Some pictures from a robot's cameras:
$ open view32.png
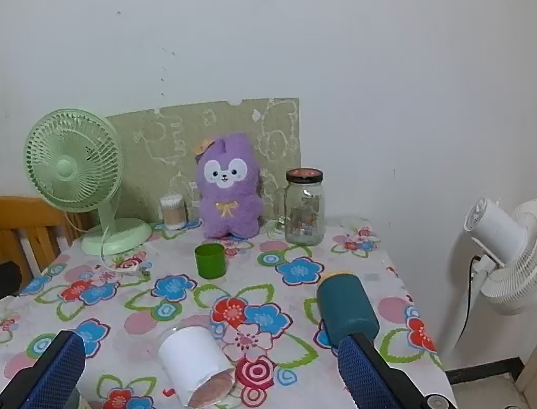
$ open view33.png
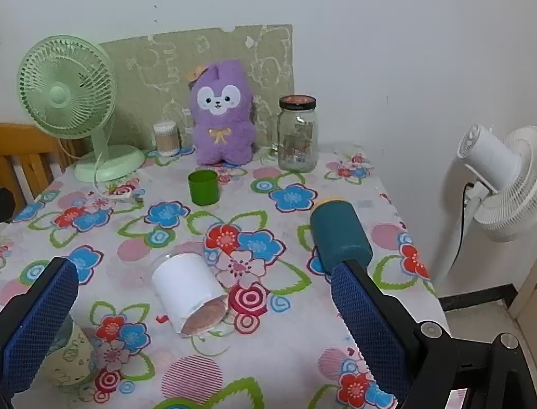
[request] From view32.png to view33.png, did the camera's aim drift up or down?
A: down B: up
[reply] A
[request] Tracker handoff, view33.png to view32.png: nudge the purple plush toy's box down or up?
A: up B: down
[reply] B
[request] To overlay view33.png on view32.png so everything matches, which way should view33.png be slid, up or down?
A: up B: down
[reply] B
